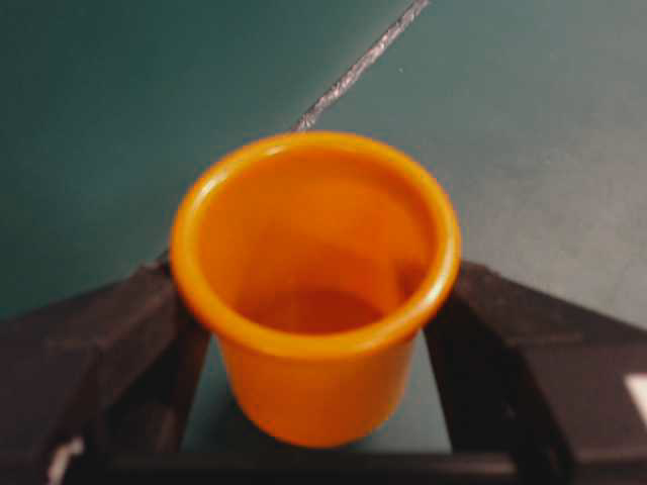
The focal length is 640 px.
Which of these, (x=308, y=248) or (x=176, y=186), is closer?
(x=308, y=248)

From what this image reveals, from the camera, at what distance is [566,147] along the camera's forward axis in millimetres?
226

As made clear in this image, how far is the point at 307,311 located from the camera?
0.168m

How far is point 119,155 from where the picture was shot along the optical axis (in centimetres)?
23.1

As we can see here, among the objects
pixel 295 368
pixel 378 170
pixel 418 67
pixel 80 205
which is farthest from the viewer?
pixel 418 67

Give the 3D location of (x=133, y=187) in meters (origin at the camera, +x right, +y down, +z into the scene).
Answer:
(-0.061, -0.017, 0.220)

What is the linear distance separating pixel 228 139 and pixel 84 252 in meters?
0.066

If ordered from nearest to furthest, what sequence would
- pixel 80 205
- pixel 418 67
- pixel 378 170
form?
pixel 378 170 → pixel 80 205 → pixel 418 67

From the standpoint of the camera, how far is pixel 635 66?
255 mm

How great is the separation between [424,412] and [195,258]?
0.079 m

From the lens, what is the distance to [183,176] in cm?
22.3

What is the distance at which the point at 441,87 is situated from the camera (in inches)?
9.88

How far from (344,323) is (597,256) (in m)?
0.084

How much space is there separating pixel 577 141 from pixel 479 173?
0.131 feet

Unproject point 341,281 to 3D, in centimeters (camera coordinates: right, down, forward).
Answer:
(0.7, 1.1, 16.2)

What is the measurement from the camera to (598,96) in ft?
0.801

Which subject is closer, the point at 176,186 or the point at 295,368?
the point at 295,368

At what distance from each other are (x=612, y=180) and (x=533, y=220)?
0.035 metres

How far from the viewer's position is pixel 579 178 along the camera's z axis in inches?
8.50

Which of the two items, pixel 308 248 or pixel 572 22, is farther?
pixel 572 22

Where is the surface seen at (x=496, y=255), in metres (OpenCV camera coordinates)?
(0.056, 0.005, 0.196)

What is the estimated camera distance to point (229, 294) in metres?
0.152

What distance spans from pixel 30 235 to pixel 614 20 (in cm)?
25.1
